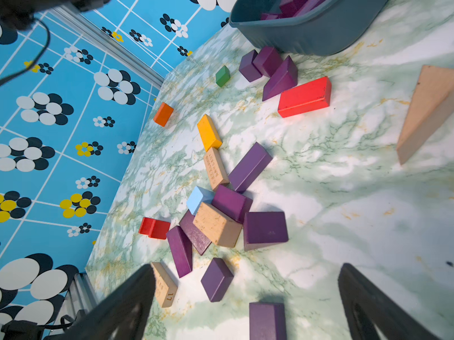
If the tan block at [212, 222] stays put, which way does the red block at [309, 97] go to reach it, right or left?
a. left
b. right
a
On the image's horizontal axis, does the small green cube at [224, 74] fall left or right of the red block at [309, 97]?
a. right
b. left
b
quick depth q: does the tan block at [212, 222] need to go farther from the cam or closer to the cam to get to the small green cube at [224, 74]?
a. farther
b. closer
a
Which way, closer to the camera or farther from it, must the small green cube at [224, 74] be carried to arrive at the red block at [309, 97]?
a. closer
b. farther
a
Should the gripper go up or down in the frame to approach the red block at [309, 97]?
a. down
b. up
b
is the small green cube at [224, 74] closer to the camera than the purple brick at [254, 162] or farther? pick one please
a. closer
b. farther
b
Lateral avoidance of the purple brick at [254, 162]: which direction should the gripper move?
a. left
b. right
a
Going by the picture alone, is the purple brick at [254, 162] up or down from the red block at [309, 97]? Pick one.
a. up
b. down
b
